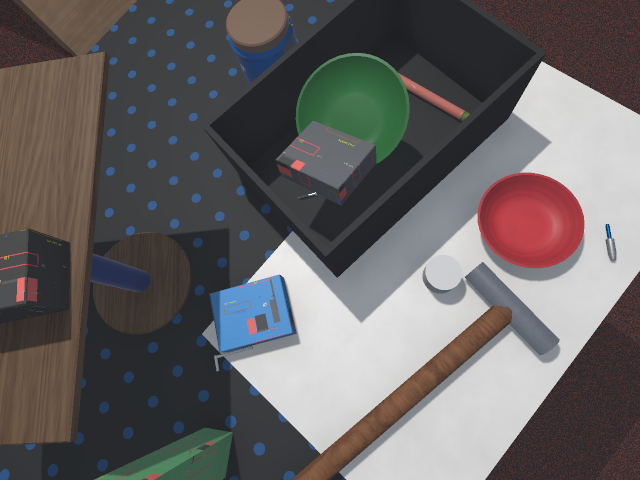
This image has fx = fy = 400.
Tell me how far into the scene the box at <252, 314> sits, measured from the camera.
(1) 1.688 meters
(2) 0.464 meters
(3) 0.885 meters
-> (2)
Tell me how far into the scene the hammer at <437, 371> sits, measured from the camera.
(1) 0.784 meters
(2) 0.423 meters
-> (2)
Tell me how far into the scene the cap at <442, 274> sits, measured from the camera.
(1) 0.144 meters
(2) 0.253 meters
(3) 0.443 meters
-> (3)
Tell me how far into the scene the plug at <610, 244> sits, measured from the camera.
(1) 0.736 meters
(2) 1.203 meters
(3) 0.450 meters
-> (3)
